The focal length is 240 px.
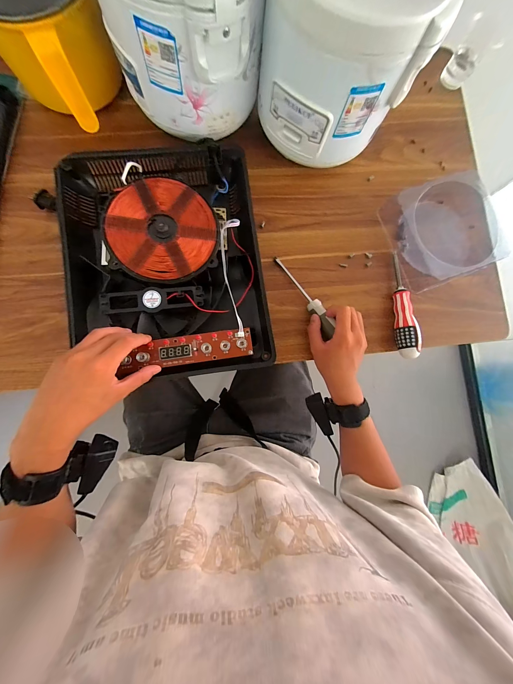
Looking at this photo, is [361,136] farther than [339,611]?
Yes

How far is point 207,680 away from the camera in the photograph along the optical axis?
0.476ft

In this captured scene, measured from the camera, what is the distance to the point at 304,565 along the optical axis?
0.678 feet

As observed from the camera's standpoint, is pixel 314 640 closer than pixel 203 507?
Yes

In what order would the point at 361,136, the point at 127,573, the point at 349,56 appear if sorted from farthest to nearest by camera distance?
the point at 361,136
the point at 349,56
the point at 127,573

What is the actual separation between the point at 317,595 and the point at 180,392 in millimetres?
434

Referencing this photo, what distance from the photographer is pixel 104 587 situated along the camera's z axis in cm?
22.5

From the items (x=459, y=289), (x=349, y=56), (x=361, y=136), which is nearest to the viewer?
(x=349, y=56)

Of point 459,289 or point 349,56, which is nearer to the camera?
point 349,56

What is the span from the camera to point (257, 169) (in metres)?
0.430

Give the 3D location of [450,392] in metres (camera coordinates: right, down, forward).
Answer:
(0.915, 0.235, 1.153)

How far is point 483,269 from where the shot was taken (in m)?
0.454

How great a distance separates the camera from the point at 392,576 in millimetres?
225

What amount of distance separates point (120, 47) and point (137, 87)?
0.038m

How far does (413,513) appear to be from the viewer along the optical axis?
1.053 feet

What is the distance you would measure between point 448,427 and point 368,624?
131.0 cm

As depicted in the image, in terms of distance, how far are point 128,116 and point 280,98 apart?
0.904ft

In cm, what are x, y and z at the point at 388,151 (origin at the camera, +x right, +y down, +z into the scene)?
(25.1, -36.1, 46.5)

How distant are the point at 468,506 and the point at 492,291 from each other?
1.153 meters

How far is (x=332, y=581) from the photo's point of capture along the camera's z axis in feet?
0.646

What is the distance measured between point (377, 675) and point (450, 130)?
30.53 inches

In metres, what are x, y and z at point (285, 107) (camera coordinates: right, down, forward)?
(0.041, -0.331, 0.346)

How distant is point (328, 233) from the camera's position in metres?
0.426
